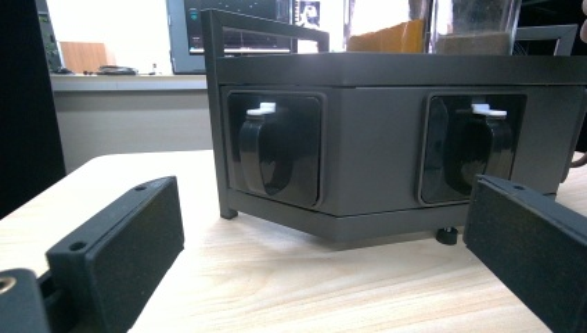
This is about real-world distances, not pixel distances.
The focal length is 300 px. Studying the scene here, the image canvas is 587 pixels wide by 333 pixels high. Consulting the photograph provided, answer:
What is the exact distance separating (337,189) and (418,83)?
85 millimetres

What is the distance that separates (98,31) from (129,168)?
13.145 ft

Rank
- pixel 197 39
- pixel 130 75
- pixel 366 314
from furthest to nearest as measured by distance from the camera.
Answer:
pixel 197 39
pixel 130 75
pixel 366 314

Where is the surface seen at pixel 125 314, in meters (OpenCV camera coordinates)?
(-0.037, 0.033, 0.066)

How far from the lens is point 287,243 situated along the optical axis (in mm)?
233

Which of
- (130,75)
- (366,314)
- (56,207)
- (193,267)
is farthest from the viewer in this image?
(130,75)

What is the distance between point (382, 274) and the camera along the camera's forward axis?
197 mm

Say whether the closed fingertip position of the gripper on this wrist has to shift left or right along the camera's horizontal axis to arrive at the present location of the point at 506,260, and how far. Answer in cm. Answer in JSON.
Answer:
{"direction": "right", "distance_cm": 4.7}

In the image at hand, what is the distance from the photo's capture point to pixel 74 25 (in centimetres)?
343.5

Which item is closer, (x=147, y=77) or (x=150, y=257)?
(x=150, y=257)

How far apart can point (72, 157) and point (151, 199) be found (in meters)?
1.71

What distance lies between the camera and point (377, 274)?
197 mm

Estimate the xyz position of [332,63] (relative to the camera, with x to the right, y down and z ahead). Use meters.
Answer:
(0.024, -0.061, 0.178)

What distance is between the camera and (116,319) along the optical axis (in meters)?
0.06

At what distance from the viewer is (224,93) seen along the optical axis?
0.23 metres

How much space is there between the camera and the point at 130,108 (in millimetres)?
1442

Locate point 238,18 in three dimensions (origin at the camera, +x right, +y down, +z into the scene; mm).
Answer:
(-43, -117, 238)

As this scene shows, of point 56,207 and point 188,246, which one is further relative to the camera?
point 56,207

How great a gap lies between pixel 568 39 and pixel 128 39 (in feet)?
13.62

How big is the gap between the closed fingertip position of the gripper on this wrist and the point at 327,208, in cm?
9.7

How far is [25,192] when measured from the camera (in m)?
0.98

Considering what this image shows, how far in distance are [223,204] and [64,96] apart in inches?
59.33

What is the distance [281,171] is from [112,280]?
15.1 cm

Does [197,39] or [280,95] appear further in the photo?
[197,39]

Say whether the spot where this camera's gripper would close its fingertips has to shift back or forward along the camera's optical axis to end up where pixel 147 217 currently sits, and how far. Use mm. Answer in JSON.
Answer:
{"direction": "back", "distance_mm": 36}

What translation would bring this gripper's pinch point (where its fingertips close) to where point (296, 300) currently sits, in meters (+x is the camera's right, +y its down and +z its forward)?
(-0.008, 0.071, 0.061)

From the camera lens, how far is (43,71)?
3.301 ft
